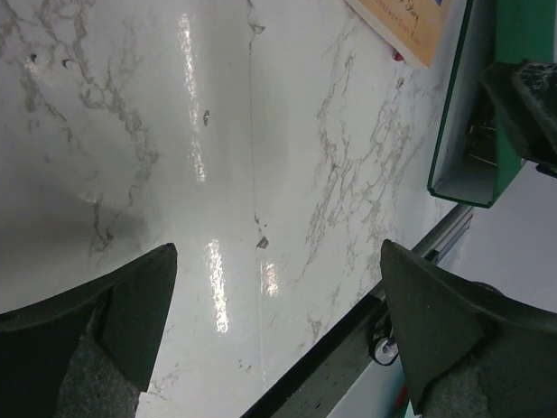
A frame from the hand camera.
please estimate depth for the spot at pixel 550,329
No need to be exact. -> around 6 cm
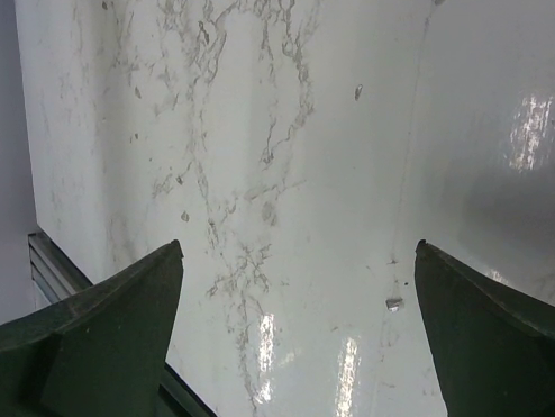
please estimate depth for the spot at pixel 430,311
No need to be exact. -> around 13 cm
